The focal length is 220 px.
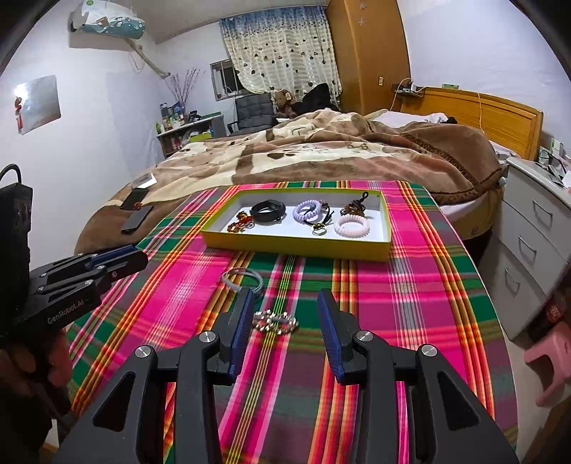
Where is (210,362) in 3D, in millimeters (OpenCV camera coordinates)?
(-27, 45, 68)

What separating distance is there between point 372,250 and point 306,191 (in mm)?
190

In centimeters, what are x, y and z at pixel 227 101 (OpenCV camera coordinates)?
(-71.3, -173.4, 230.3)

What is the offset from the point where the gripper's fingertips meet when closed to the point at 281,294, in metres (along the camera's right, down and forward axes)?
(-0.004, 0.028, 0.120)

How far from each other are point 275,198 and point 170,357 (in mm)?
380

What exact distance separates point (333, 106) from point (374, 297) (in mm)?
2650

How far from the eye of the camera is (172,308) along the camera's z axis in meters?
0.247

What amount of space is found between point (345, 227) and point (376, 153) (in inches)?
26.75

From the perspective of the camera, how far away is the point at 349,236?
1.031ft

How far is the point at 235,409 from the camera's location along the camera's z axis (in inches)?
5.67

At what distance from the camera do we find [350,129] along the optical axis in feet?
3.836

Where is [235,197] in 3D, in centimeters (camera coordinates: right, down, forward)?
(-9.8, -8.5, 42.8)

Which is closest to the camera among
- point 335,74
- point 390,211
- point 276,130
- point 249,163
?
point 390,211

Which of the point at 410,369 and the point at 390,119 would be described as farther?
the point at 390,119

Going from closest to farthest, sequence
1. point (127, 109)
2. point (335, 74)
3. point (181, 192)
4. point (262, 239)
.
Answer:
point (262, 239), point (181, 192), point (127, 109), point (335, 74)

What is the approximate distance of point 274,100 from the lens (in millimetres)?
2211

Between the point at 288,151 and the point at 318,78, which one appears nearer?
the point at 288,151

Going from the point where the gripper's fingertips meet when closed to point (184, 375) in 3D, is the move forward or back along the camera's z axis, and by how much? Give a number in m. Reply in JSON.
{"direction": "back", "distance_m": 0.073}

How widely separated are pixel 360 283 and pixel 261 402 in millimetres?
169

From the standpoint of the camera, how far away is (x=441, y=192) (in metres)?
0.553

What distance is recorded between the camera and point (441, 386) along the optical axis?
4.8 centimetres

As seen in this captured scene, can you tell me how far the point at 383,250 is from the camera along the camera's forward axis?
9.97 inches

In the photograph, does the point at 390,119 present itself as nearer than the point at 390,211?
No

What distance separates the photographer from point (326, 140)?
3.498 ft

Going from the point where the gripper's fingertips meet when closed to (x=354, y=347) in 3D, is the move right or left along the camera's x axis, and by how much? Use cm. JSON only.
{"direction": "right", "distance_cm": 2.6}

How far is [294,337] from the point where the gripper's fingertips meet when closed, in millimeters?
94

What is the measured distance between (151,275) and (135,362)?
11.59 inches
